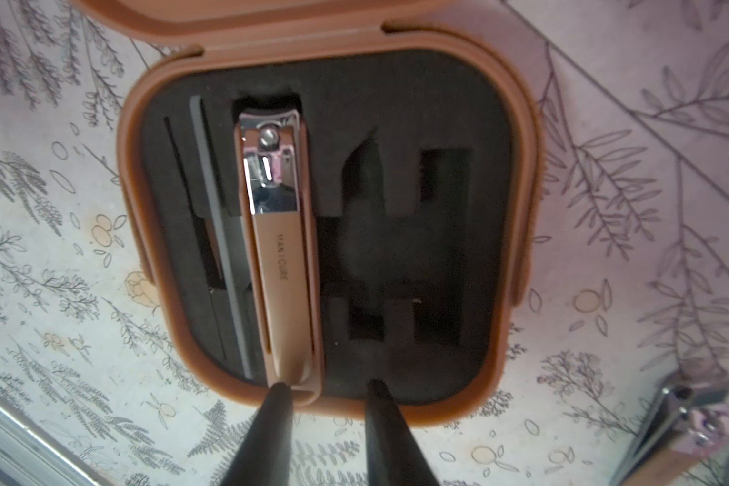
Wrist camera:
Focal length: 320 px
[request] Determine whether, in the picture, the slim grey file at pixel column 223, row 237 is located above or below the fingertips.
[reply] Above.
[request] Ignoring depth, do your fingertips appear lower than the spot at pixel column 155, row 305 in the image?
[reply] Yes.
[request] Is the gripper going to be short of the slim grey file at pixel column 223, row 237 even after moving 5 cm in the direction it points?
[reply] No.
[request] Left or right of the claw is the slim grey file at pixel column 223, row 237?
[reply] Left.
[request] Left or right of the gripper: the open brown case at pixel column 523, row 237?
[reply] Right.
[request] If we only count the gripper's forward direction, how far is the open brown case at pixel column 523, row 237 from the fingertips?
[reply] 0.7 cm.
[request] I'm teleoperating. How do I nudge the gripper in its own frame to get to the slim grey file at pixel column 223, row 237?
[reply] Left: 3.3 cm, up: 3.9 cm, forward: 2.5 cm.
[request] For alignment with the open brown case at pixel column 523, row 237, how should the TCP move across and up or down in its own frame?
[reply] Right: 4.8 cm, up: 4.9 cm.
